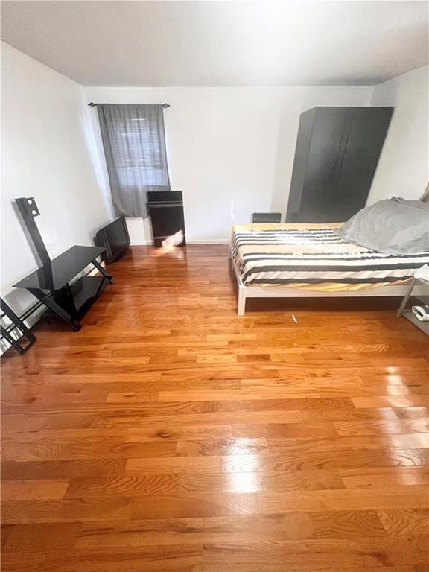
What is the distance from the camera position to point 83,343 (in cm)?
193

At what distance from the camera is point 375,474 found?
3.70ft

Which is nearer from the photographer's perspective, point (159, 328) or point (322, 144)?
point (159, 328)

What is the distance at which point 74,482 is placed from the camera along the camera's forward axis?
1.12 meters

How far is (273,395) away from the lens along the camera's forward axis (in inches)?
58.9

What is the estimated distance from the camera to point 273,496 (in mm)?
1061

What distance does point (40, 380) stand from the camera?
1.63 meters

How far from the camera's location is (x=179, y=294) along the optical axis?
2592mm

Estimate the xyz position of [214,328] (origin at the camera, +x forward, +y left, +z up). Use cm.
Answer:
(207, 0, -39)

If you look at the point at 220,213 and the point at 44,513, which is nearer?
the point at 44,513

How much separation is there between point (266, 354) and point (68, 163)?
3.12 meters

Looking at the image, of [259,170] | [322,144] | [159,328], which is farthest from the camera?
[259,170]

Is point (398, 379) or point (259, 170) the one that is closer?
point (398, 379)

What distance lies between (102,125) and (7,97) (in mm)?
1457

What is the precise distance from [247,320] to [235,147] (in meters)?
2.80

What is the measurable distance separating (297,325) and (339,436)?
95 centimetres

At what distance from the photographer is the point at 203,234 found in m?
4.07

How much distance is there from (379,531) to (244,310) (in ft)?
5.18

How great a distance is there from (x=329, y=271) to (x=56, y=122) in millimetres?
3297

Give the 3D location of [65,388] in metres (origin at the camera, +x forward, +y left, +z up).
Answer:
(1.57, 1.02, -0.70)

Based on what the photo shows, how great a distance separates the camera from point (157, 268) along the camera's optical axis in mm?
3209

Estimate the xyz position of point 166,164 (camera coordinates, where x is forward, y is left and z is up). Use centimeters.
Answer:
(346, 72, 183)

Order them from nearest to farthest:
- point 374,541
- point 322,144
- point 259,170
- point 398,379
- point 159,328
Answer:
point 374,541
point 398,379
point 159,328
point 322,144
point 259,170
